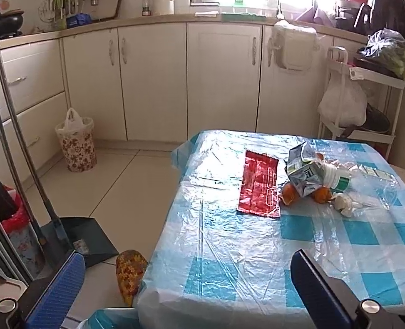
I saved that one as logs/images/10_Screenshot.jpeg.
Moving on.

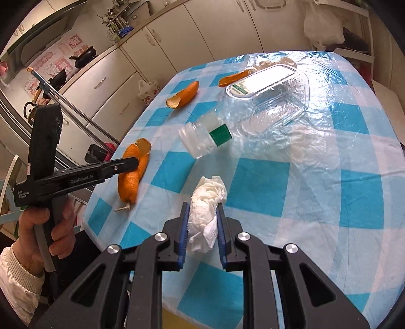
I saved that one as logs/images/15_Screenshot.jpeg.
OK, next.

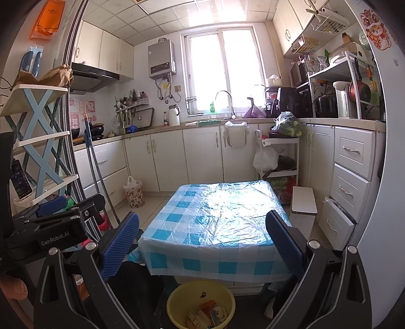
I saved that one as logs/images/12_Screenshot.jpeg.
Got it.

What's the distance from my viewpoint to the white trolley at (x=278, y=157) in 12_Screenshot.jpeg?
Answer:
119.4 centimeters
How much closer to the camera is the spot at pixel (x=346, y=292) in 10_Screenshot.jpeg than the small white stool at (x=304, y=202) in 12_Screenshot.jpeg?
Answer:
75.9 centimeters
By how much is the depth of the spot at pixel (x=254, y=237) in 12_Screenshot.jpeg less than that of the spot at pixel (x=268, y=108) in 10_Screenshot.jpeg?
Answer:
86.0 centimeters
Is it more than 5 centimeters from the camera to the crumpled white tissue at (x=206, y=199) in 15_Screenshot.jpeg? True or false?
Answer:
True
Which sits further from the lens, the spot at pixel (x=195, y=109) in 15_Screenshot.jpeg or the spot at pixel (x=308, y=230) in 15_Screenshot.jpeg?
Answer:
The spot at pixel (x=195, y=109) in 15_Screenshot.jpeg
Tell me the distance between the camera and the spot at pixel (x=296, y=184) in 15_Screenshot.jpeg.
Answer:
12.3 centimeters
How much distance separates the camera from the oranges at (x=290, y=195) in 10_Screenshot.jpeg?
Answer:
39.8 centimeters
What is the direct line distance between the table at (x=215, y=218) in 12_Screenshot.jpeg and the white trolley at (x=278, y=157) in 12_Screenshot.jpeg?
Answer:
90.9 centimeters
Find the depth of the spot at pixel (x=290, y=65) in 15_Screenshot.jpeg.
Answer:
17.6 centimeters
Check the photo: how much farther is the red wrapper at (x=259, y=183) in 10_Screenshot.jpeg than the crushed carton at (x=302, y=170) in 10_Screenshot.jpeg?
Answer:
6.8 centimeters
